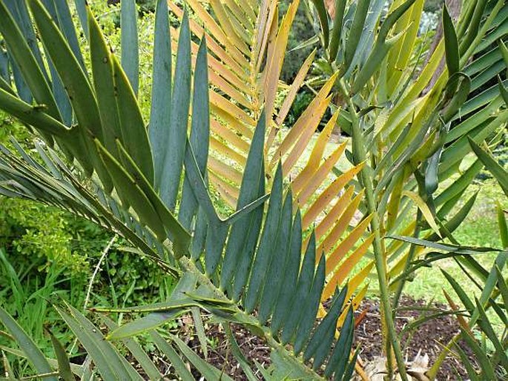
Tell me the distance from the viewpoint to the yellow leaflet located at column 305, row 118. About 1.086 m
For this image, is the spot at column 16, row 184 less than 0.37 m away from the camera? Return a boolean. False
